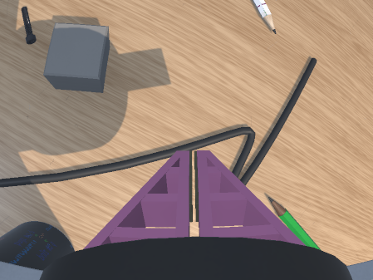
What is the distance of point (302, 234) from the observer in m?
0.195

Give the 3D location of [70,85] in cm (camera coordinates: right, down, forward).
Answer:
(-7.4, -3.4, 15.8)

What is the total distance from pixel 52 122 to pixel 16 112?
0.029 m

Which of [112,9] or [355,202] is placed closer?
[112,9]

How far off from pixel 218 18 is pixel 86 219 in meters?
0.180

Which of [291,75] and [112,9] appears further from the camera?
[291,75]

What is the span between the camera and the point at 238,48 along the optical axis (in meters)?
0.202

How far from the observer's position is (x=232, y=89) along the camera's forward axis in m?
0.198

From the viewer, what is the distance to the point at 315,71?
0.220 meters

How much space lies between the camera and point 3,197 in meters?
0.153

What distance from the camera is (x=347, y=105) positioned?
227 mm

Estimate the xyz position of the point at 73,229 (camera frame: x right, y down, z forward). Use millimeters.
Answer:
(-76, 60, 163)

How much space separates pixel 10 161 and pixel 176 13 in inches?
6.41

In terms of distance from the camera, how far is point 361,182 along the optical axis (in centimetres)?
22.5

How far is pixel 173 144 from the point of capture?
0.184 metres

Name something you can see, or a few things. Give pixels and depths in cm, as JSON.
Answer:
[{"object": "pencil", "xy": [293, 224], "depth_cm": 19.3}, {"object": "bolt", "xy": [27, 27], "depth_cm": 15.8}, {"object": "cube", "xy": [78, 57], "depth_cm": 14.0}]

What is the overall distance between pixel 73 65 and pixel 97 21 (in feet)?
0.193

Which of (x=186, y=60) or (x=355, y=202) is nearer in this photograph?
(x=186, y=60)
